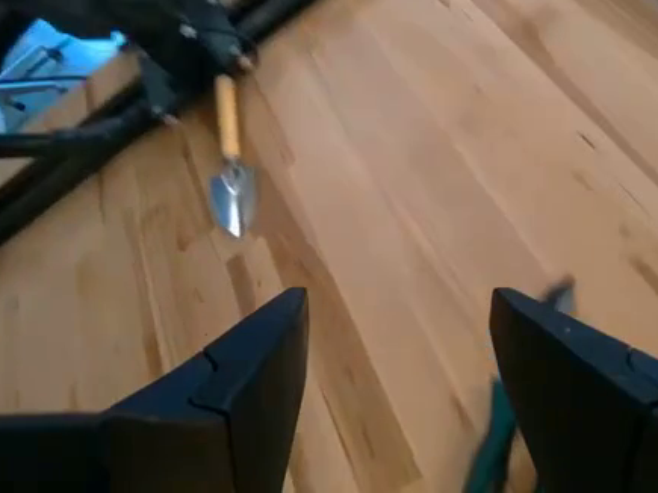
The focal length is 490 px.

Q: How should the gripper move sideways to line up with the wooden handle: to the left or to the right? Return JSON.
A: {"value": "left"}
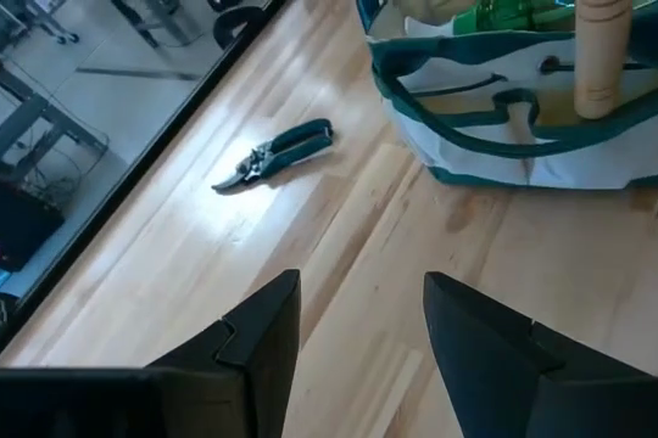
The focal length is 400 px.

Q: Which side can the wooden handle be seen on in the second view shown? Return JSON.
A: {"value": "right"}
